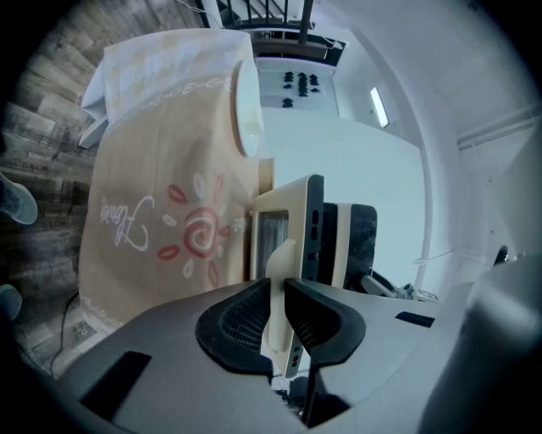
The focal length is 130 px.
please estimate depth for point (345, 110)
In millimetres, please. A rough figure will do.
2251 mm
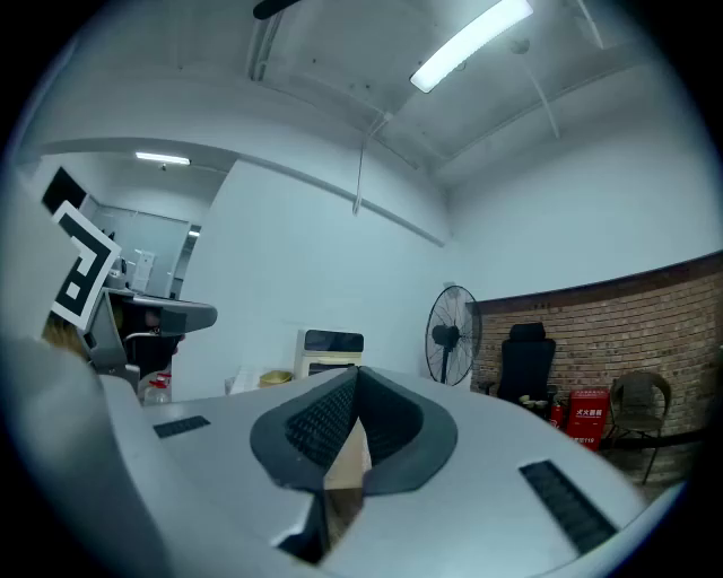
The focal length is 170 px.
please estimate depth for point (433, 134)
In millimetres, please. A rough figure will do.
1591 mm
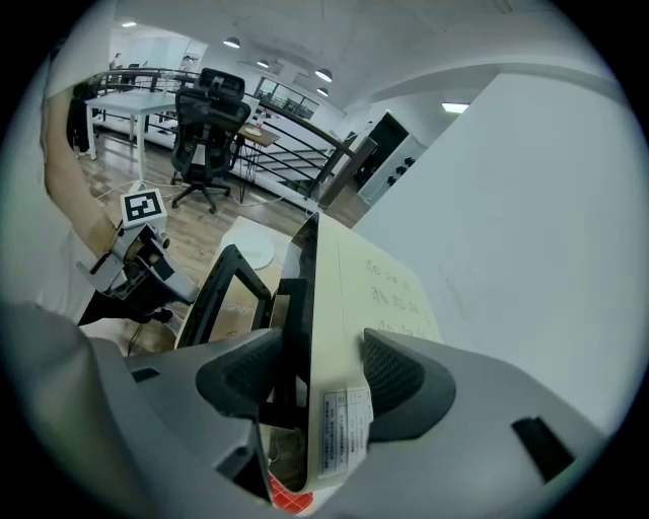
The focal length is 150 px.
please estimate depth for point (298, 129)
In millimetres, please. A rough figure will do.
1627 mm
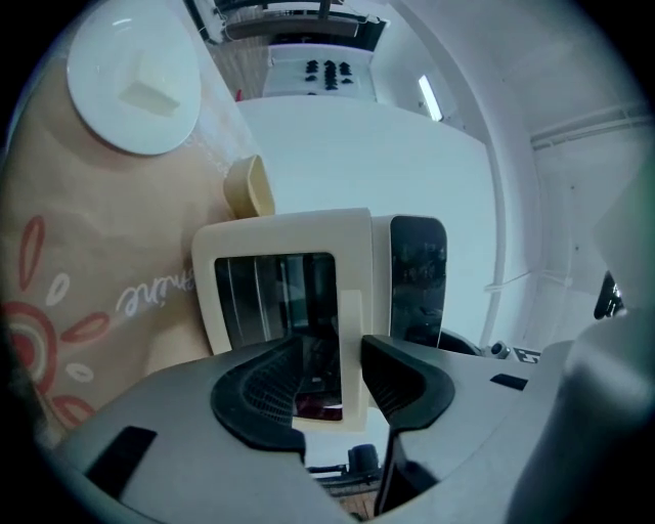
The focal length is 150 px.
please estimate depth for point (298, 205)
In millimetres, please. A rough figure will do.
582 mm
